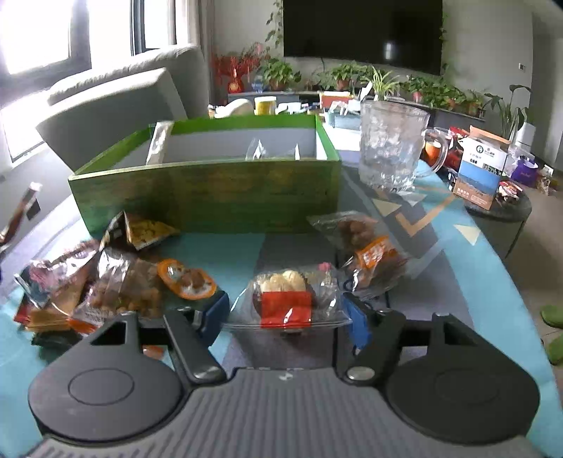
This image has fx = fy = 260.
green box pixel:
<211, 190>
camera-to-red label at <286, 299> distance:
4.8 inches
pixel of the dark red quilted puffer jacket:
no dark red quilted puffer jacket in this image
